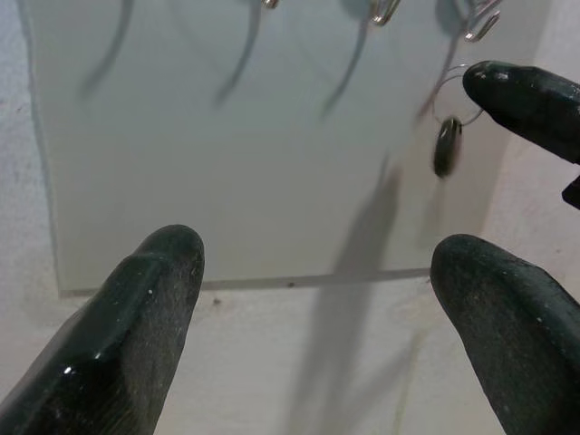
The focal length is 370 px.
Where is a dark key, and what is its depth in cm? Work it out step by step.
Position in the image: (446, 146)
Endpoints: (440, 176), (455, 117)
Size in pixels = sqrt((455 - 440)^2 + (176 - 117)^2) = 61 px
Physical size ≈ 4.1 cm
Distance = focal length * physical size / size in pixels = 370 * 4.1 / 61 = 24.9 cm
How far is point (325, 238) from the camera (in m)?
0.256
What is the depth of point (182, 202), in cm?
21.8
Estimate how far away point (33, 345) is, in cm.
23.1
